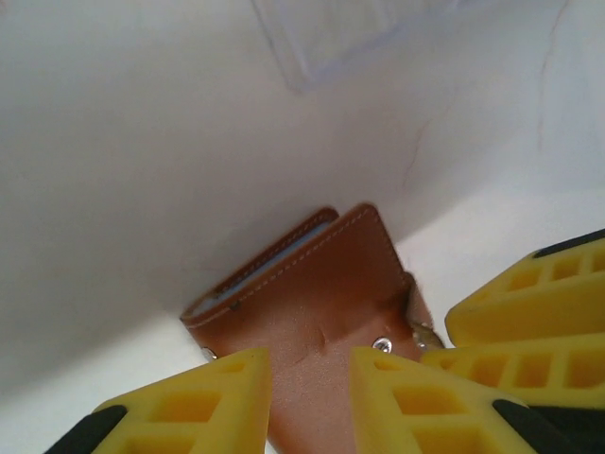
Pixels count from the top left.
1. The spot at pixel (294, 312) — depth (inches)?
5.1 inches
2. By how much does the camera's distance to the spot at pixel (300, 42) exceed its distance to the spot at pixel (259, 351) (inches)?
2.5 inches
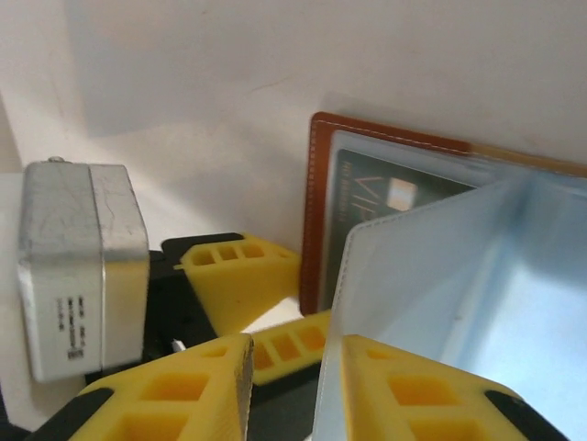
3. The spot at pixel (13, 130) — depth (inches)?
18.9 inches
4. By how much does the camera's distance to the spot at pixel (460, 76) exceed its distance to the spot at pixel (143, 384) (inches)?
1.7 inches
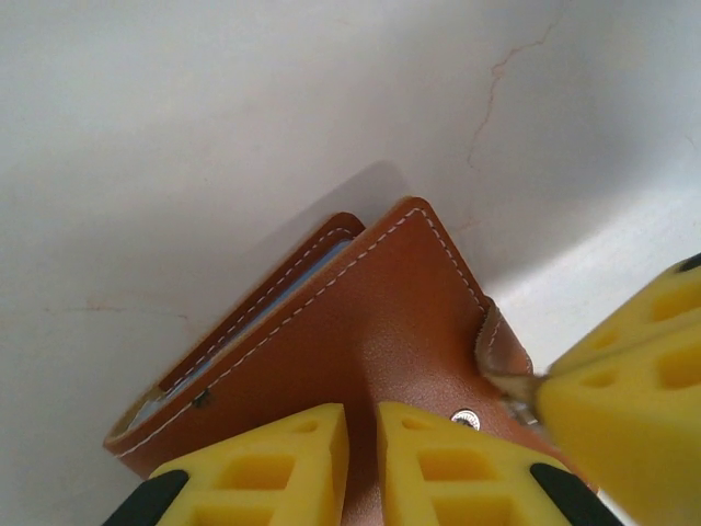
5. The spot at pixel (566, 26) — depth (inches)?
5.3 inches
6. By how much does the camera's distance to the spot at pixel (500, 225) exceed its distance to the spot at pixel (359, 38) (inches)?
0.8 inches
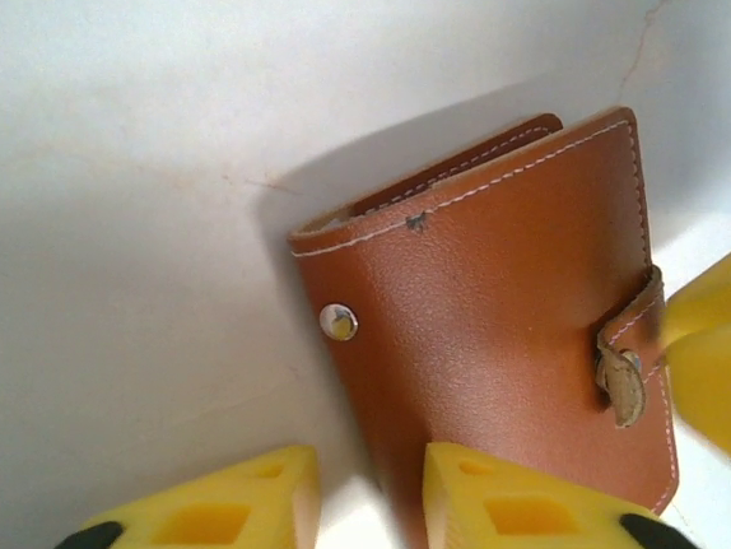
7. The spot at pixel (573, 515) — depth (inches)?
2.5 inches
